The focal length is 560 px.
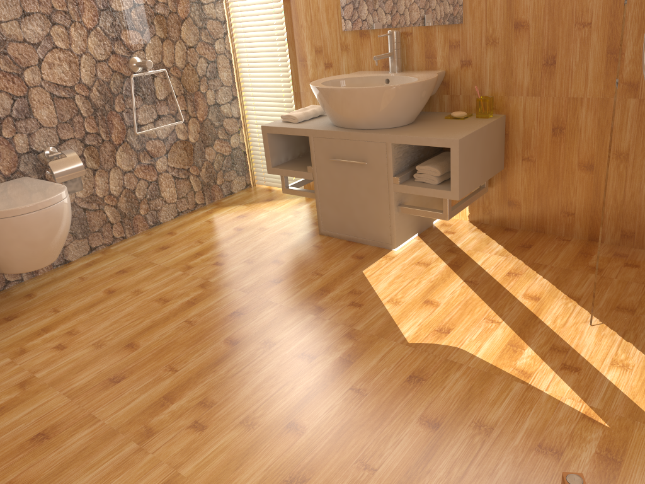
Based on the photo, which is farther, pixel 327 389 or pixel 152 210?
pixel 152 210

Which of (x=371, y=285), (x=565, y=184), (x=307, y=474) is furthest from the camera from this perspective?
(x=565, y=184)

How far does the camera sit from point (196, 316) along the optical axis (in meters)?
2.32

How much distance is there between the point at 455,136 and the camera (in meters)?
2.35

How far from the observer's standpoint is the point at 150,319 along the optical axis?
232 cm

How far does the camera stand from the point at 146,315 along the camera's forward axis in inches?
93.0

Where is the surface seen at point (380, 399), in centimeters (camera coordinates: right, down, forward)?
(18, 49, 173)

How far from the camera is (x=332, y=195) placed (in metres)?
2.84

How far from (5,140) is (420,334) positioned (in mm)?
2074

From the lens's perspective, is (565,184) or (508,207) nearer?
(565,184)

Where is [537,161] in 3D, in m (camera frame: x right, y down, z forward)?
(1.01, -0.38, 2.63)

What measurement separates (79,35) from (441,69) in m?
1.80

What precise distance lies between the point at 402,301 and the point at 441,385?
0.55 meters

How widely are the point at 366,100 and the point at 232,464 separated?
1.64 meters

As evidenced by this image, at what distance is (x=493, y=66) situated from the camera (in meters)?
2.59

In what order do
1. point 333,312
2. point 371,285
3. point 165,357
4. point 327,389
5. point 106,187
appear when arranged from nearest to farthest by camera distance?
point 327,389, point 165,357, point 333,312, point 371,285, point 106,187

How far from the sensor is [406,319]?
2.13 meters

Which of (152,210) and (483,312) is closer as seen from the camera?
(483,312)

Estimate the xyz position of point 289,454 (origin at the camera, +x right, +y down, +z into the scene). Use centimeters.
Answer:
(-9, 59, 155)

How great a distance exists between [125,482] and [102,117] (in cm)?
203

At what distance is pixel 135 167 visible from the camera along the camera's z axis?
3149 millimetres

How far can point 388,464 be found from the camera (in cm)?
148

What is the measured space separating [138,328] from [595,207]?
2069mm
